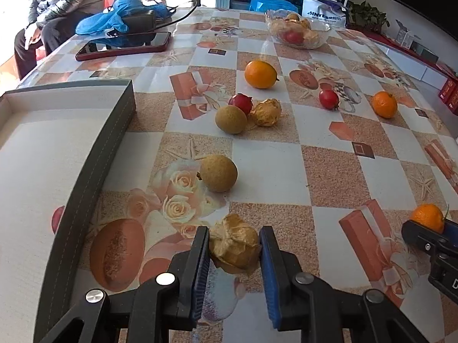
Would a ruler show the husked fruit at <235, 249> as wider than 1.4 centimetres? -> Yes
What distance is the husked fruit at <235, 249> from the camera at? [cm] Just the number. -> 9.9
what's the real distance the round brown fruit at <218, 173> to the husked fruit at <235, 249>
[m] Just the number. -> 0.073
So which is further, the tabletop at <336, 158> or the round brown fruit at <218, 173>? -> tabletop
